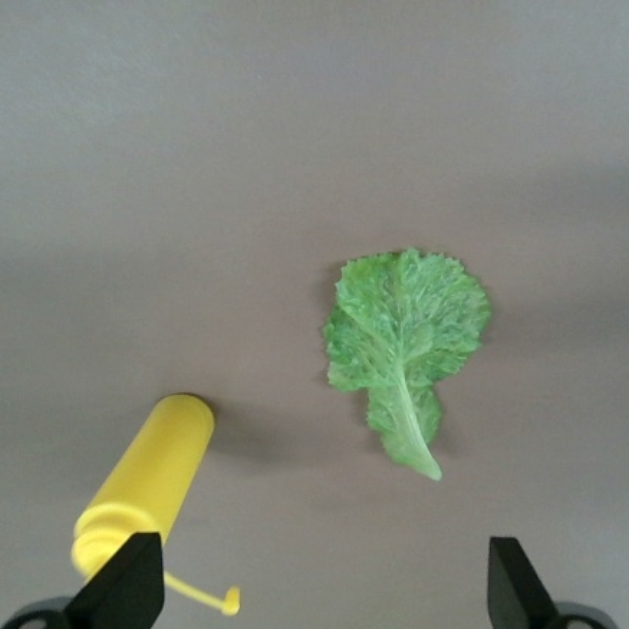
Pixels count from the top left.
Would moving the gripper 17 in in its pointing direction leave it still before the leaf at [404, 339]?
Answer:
no
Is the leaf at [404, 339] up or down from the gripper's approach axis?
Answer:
up
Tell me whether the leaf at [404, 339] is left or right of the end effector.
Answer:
right
